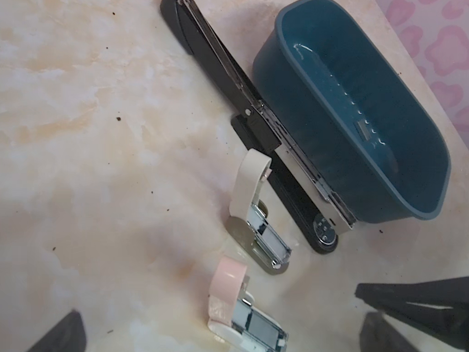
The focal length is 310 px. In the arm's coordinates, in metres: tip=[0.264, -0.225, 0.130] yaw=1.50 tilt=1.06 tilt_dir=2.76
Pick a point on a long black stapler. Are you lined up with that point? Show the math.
Long black stapler: at (205, 42)
Spot straight below the gripper: (120, 337)
Error right in the image ~ 0.038 m
Error up in the image ~ 0.227 m
Image right, in the arm's axes = (cos(yaw), sin(yaw)) = (cos(1.50), sin(1.50)) = (0.071, 0.997)
Image up, in the arm's axes = (-sin(yaw), cos(yaw)) = (-0.997, 0.071)
Move = error right * image right + error up * image up = 0.038 * (0.071, 0.997) + 0.227 * (-0.997, 0.071) = (-0.224, 0.054) m
Goal = tip + move = (0.264, -0.225) + (-0.224, 0.054) = (0.040, -0.171) m
Distance to move = sqrt((-0.224)**2 + 0.054**2) = 0.230 m
Lined up (within 0.02 m)? 0.230 >= 0.02, so no
